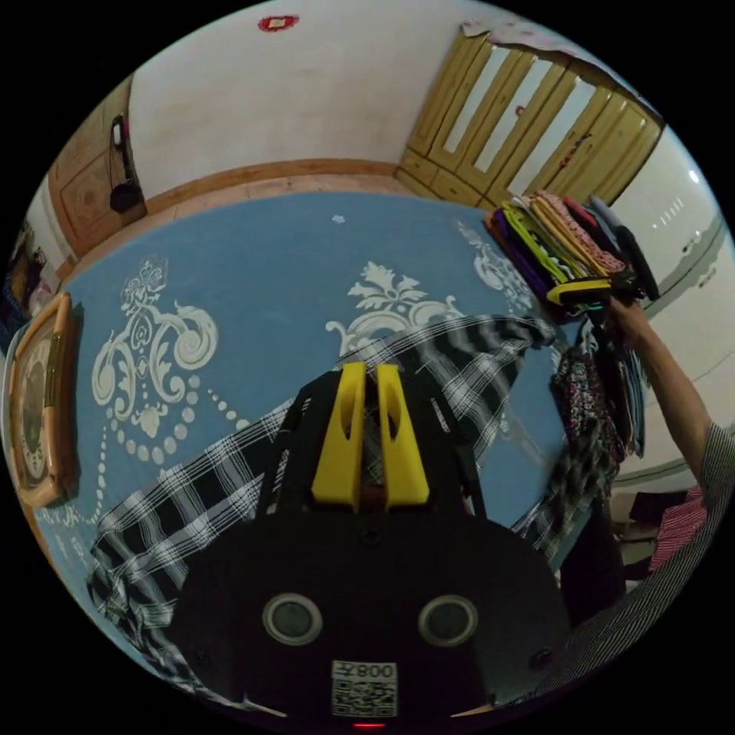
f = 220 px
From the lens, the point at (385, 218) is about 486 millimetres away.
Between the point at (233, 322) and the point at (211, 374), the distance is 86 millimetres.
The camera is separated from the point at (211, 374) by 258 millimetres.
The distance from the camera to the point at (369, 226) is 454 millimetres.
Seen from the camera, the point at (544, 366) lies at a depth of 437 millimetres.
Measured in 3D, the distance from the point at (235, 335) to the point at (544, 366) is 663 millimetres.
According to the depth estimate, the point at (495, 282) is 512 millimetres from the camera.
